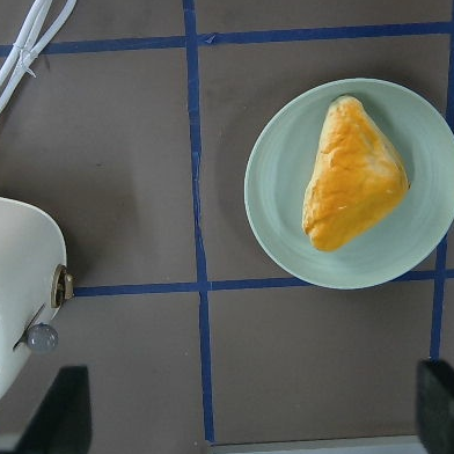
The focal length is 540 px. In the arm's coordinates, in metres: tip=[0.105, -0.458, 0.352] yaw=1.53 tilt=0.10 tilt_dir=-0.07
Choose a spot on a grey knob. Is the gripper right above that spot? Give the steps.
Grey knob: pixel (41, 342)
Spot straight below the gripper: (224, 170)
Gap right in the picture: about -0.139 m
Gap up in the picture: about -0.103 m
Picture right, in the arm's axes = (cos(yaw), sin(yaw)) = (cos(1.53), sin(1.53)) = (0.041, 0.999)
Picture up, in the arm's axes = (-sin(yaw), cos(yaw)) = (-0.999, 0.041)
Move = gap right * picture right + gap up * picture up = -0.139 * (0.041, 0.999) + (-0.103) * (-0.999, 0.041) = (0.097, -0.143) m
New position = tip + move = (0.105, -0.458) + (0.097, -0.143) = (0.202, -0.601) m
Distance to move = sqrt(0.097^2 + (-0.143)^2) = 0.173 m
Lined up (within 0.02 m)? 0.173 >= 0.02, so no
